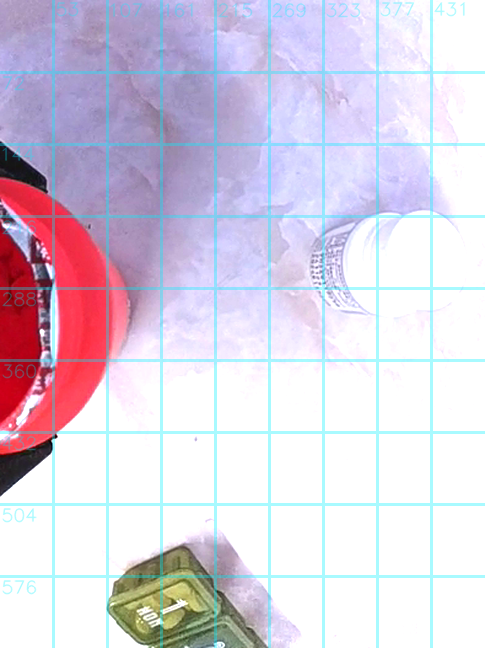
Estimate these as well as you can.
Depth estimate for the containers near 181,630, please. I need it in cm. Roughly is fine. 14 cm
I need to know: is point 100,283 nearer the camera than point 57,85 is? Yes
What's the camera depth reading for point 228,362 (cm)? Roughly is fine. 17 cm
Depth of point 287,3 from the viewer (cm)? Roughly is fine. 16 cm
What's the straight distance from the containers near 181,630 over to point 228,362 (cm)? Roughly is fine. 11 cm
